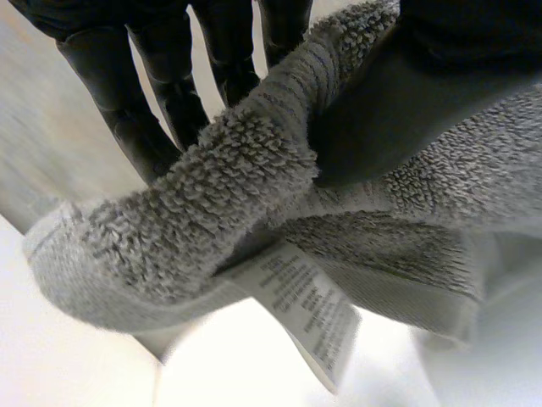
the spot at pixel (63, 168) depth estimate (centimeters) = 55
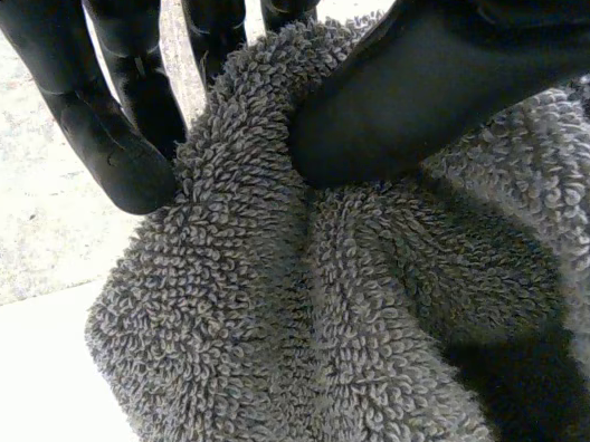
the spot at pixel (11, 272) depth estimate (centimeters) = 51
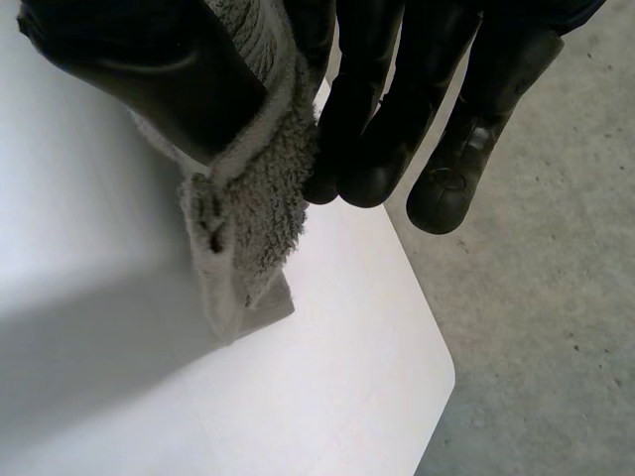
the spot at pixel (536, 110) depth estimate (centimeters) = 61
